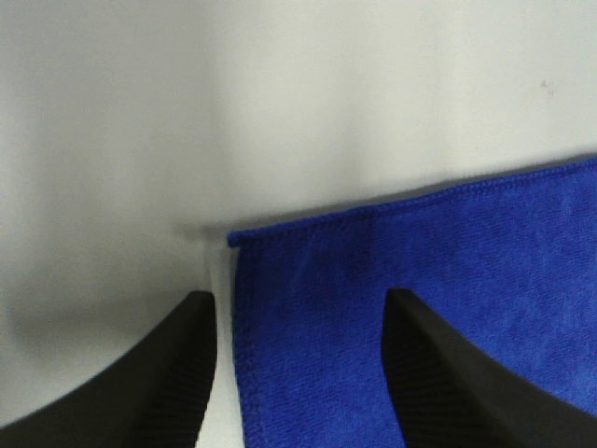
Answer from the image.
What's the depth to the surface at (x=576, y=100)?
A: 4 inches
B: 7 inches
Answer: B
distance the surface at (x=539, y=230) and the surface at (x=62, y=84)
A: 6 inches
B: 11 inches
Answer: A
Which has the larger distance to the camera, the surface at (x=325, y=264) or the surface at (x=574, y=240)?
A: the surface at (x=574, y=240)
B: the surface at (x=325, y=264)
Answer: A
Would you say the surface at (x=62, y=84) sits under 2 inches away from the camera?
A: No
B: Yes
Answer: A
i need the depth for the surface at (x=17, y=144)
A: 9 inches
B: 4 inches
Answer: B
